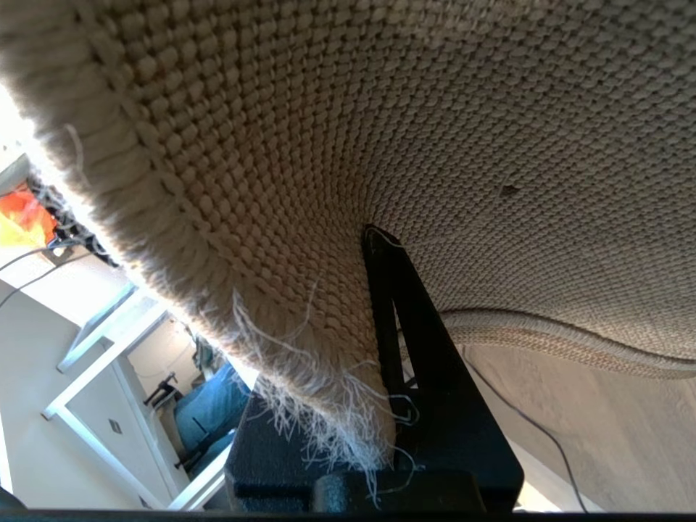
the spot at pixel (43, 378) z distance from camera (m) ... 1.008
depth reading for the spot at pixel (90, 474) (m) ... 0.904
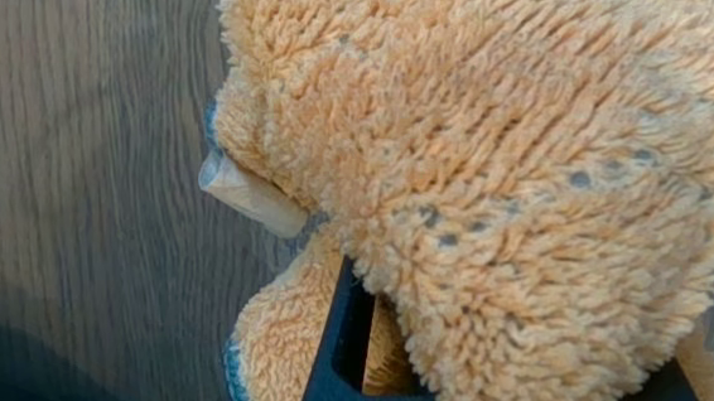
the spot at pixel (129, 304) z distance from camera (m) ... 0.501
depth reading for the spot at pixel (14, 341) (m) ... 0.524
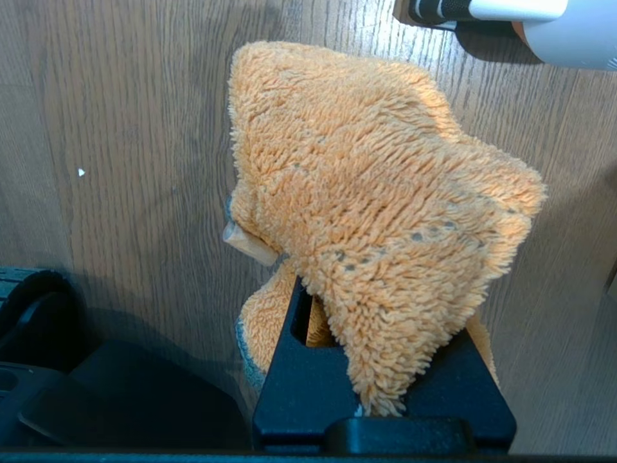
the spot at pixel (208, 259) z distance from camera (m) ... 0.471
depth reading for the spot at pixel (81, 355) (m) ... 0.535
